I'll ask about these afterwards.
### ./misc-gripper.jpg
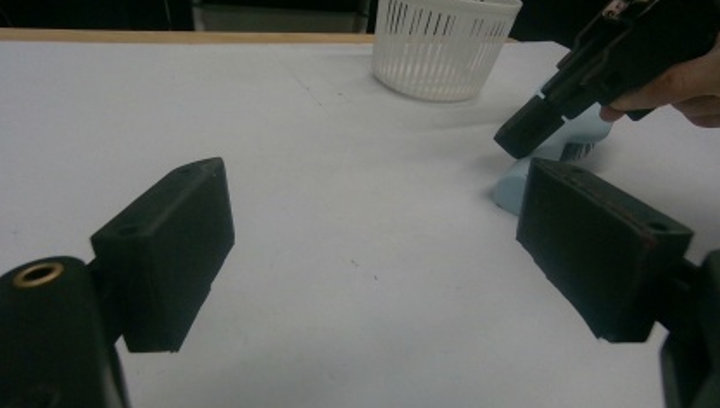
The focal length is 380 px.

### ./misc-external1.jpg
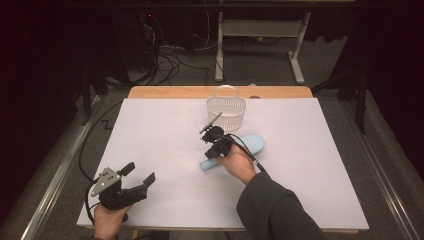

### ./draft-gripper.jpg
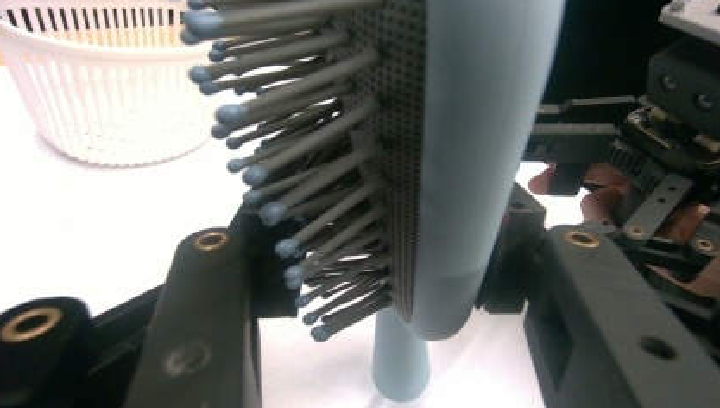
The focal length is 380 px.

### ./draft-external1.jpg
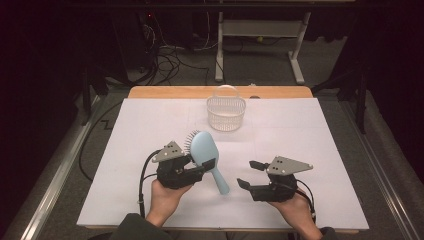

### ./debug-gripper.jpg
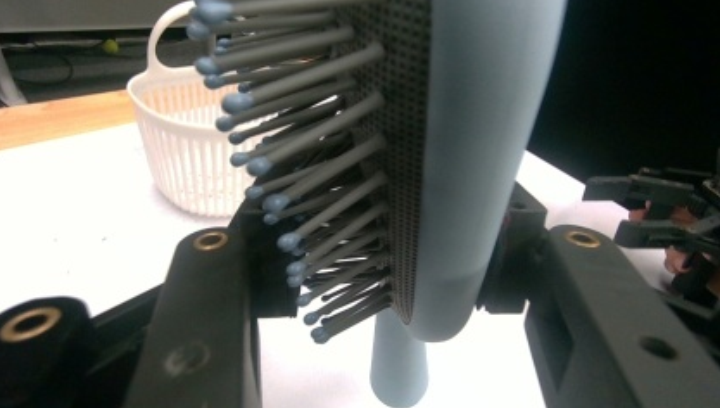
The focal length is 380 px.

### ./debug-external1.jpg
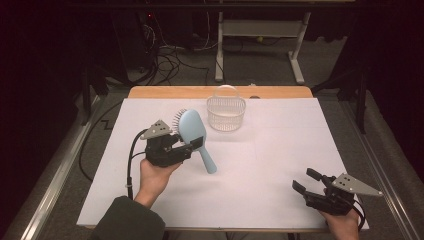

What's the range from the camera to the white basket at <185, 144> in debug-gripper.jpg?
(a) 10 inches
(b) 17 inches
(a)
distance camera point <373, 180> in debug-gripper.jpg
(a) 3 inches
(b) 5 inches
(a)
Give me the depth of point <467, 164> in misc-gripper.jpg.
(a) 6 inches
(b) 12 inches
(b)
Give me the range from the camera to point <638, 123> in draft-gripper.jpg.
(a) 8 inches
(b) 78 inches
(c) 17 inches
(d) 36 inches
(a)
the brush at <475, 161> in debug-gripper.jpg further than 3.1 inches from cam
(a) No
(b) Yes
(a)
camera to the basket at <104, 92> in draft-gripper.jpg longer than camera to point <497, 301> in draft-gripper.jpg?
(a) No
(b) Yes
(b)
